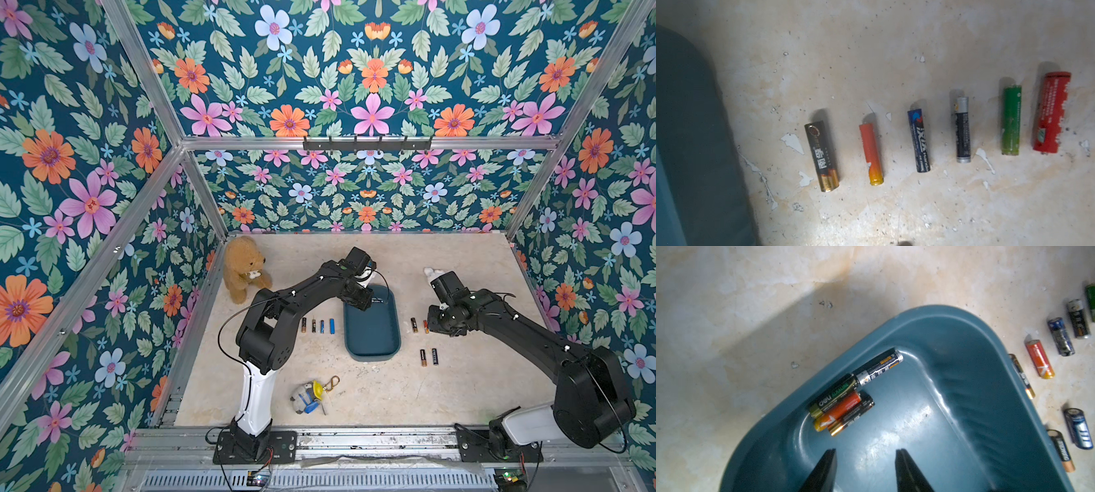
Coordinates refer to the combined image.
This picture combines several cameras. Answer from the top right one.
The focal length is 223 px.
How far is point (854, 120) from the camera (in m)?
0.167
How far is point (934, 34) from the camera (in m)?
0.152
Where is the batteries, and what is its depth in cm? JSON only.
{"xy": [920, 140], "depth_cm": 15.4}
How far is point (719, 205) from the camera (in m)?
0.148
